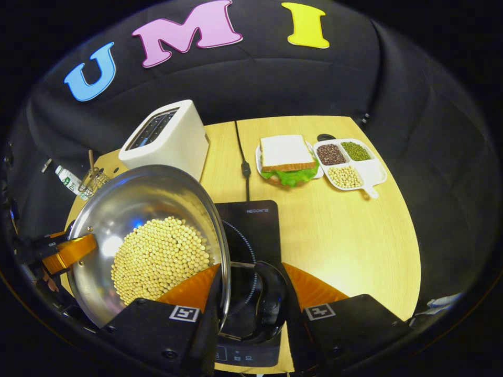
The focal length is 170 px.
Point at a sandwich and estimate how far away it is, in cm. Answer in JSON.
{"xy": [289, 163], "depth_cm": 29.6}
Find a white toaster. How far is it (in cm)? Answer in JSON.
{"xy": [168, 142], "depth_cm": 25.1}
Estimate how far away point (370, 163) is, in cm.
30.0
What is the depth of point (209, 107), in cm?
56.7
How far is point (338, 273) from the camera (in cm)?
21.0
